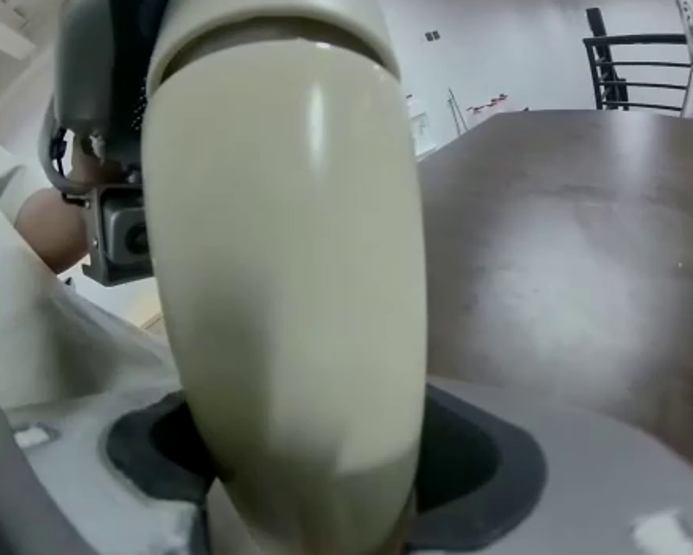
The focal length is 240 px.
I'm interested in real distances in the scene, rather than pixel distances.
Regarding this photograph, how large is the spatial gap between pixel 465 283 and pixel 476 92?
9.421 feet

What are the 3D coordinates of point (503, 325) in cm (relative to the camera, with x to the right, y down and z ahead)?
(18.2, 5.7, 25.6)

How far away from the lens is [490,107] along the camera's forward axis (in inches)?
80.28

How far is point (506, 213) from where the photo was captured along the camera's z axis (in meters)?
0.389

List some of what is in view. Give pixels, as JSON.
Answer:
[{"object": "cream travel cup", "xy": [289, 271]}]

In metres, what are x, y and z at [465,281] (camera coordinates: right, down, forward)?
(0.168, 0.007, 0.328)

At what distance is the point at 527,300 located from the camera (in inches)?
10.31

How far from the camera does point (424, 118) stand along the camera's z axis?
5.152 ft

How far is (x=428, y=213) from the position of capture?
50.1 cm

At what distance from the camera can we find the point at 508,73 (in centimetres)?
208.4

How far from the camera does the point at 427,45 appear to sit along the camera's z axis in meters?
1.615

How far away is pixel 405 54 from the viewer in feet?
5.210

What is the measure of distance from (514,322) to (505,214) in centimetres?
23.0
